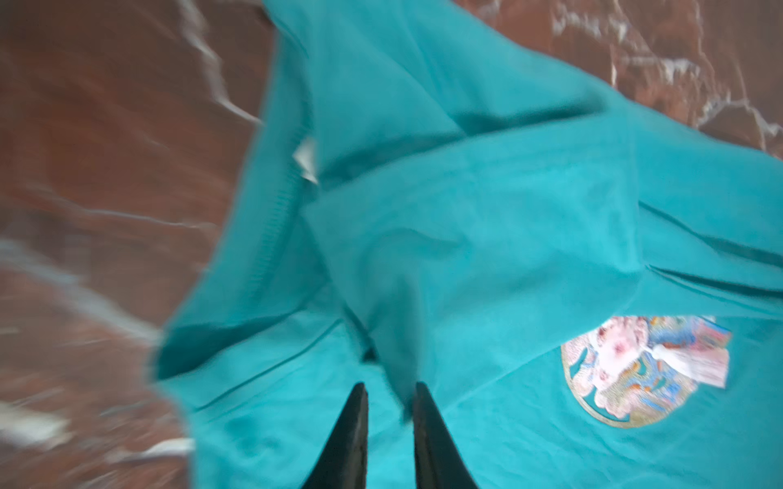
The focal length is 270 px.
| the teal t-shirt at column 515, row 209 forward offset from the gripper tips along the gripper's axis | 6.1cm |
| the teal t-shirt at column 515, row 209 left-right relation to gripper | right |
